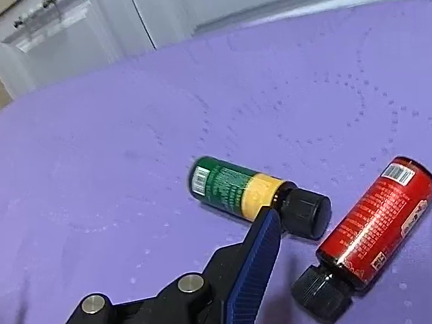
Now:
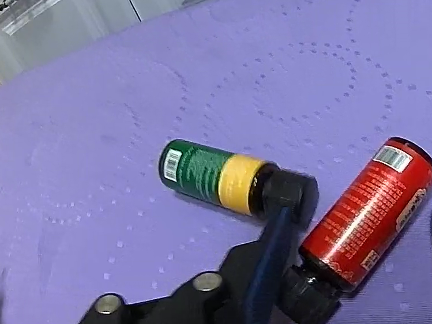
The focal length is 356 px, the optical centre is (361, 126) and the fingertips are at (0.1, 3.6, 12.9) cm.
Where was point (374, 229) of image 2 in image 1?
[382, 234]
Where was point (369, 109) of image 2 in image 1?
[378, 133]
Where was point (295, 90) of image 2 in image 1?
[310, 116]
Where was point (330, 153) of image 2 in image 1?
[342, 172]
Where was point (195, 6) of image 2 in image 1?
[211, 35]
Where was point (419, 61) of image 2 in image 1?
[422, 89]
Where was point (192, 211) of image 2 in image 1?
[217, 222]
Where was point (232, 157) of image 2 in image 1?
[255, 176]
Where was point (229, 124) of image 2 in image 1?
[250, 145]
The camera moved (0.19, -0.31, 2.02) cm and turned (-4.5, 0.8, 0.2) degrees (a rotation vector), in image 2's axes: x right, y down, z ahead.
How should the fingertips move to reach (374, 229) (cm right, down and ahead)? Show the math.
Same point in image 1: (382, 234)
Lens distortion: small
Corrected for the turn = (382, 234) rotated by (4.5, -0.8, -0.2) degrees = (377, 204)
Shift in y = 204 - 229 = -25 px
Pixels from centre = 204 - 126 = 78 px
Depth = (focal length * move down - pixels from centre * move ahead) / shift = (356 * (-0.31) - 78 * 2.02) / (-25) = (-110.36 - 157.56) / (-25) = -267.92 / (-25) = 10.7 cm
Right of the camera = (x - centre x) * depth / focal length = (374 - 361) * 10.7 / 356 = 0.4 cm
Down from the camera = (y - centre y) * depth / focal length = (229 - 126) * 10.7 / 356 = 3.1 cm
Offset = (right, down, depth) - fingertips = (0.4, 3.1, 10.7) - (0.1, 3.6, 12.9) = (0.3, -0.5, -2.2) cm
Between the fingers? yes
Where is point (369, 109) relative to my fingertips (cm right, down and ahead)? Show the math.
Same point in image 1: (378, 133)
Lens distortion: small
Corrected for the turn = (378, 133) rotated by (4.5, -0.8, -0.2) degrees = (373, 105)
Shift in x = 373 - 369 = 4 px, too small to triangulate
Estimated depth ~ 16.8 cm
Right of the camera = (x - centre x) * depth / focal length = (369 - 361) * 16.8 / 356 = 0.4 cm
Down from the camera = (y - centre y) * depth / focal length = (109 - 126) * 16.8 / 356 = -0.8 cm
Offset = (right, down, depth) - fingertips = (0.4, -0.8, 16.8) - (0.1, 3.6, 12.9) = (0.3, -4.4, 3.9) cm
Between the fingers? no
